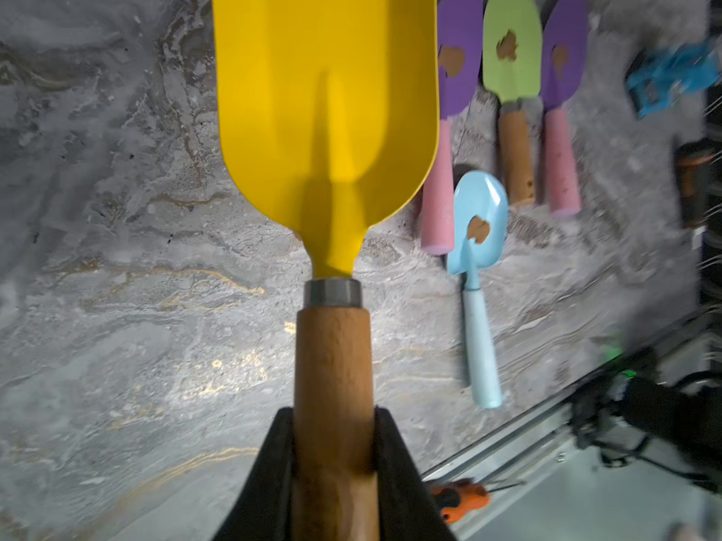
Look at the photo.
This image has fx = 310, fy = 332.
What is the distance between pixel (546,140) and the yellow trowel near (325,116), measured point to point, in meters?
0.319 meters
How far back from the yellow trowel near (325,116) is the green trowel near (511,60) along the optical axis, in meters?
0.199 meters
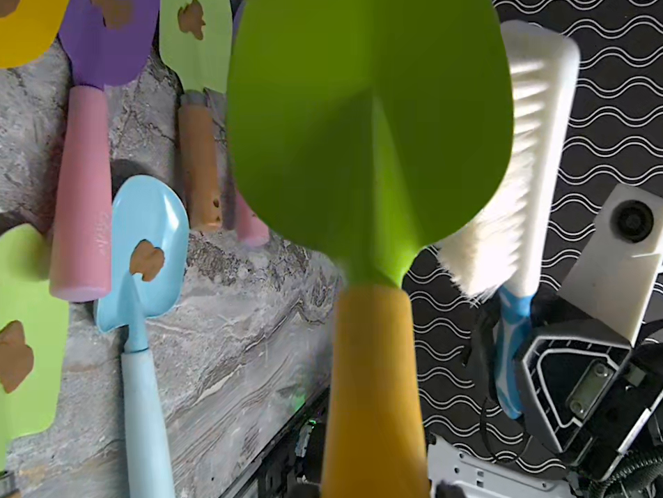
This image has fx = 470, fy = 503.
What is the distance between pixel (3,412) and the hand trowel near (369,72), measured point to point, in meters?
0.231 meters
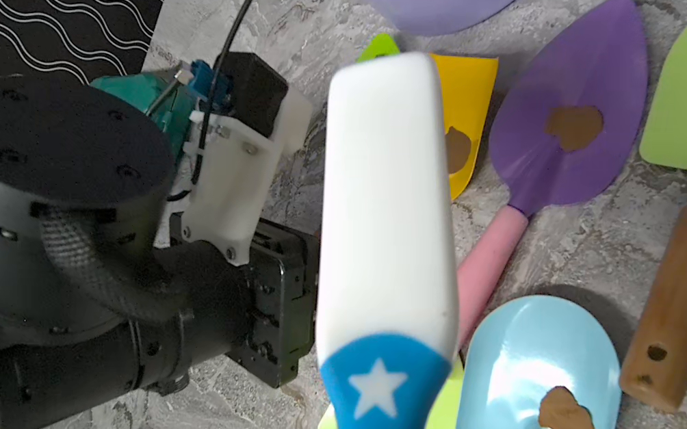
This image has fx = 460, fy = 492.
What is the distance between the blue-and-white brush near (384,204) and pixel (649,274), measured point to point, in meters?
0.162 meters
